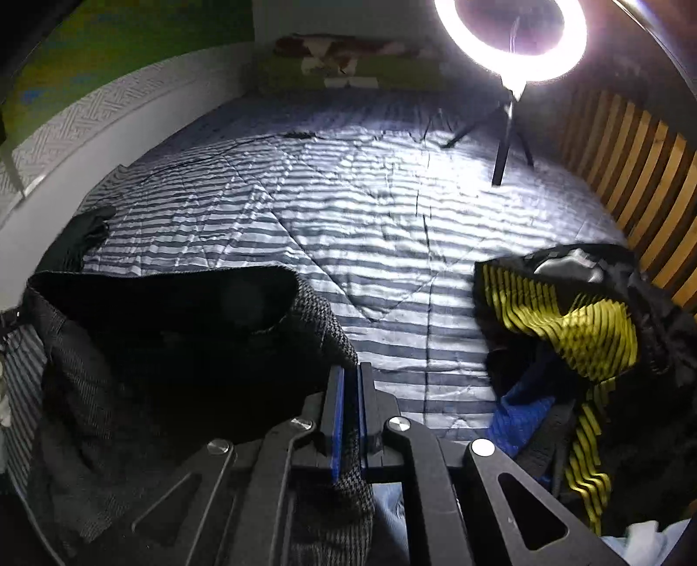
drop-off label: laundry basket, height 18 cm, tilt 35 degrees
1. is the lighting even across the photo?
no, it's very bright near the top right and quite dark around the edges and lower left.
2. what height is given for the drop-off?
the height given is 18 cm.
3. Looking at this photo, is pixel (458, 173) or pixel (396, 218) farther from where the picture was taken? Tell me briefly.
For pixel (458, 173) versus pixel (396, 218), the deeper object is pixel (458, 173).
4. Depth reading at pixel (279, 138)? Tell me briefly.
Pixel (279, 138) has a depth from the camera of 19.3 inches.
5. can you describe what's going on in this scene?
a dark gripper reaches in from the bottom of the view over a bed with striped fabric on it. there's a dark, open fabric item on the left and a pile of clothes in black, yellow and blue on the right. a lit ring light stands towards the back, near a wooden slatted panel.
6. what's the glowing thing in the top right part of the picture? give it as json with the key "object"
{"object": "ring light"}
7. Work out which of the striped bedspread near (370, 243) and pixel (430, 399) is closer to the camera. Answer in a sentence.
Comparing how far the striped bedspread near (370, 243) and pixel (430, 399) are from the camera, the nearer is pixel (430, 399).
